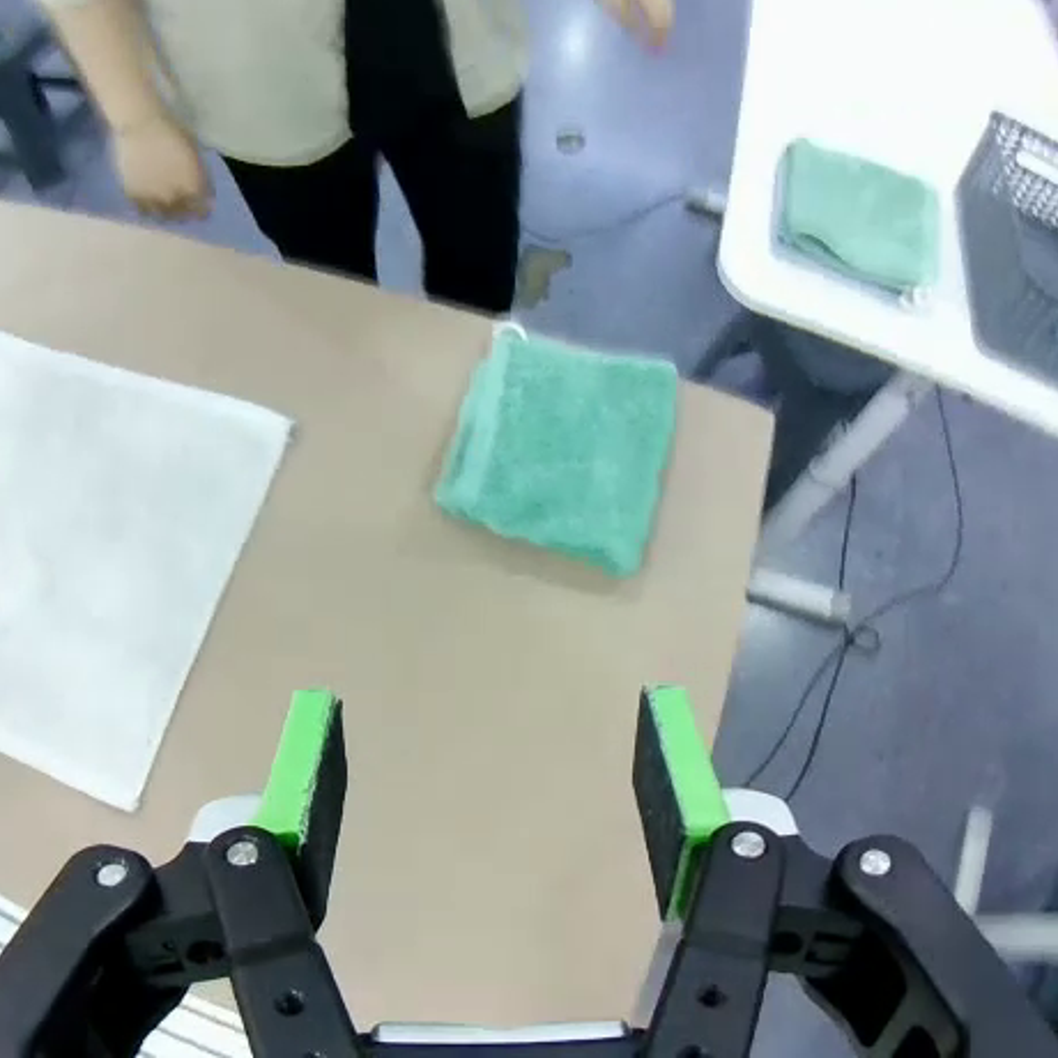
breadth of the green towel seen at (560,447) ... 0.171 m
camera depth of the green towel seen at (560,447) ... 0.658 m
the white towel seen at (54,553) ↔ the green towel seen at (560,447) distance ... 0.420 m
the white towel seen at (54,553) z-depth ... 0.622 m
